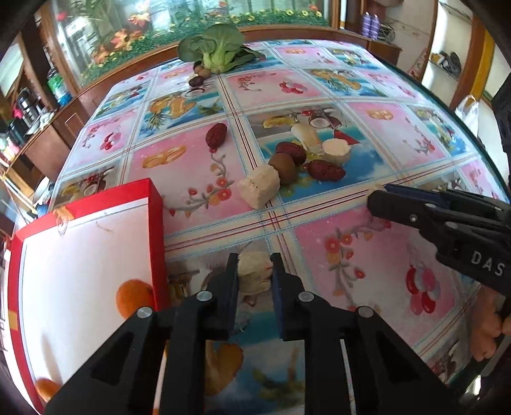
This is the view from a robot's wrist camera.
[request] Between the beige chunk at (259, 186) and the leafy green vegetable at (220, 49), what's closest to the camera? Reply in plain English.
[reply] The closer one is the beige chunk.
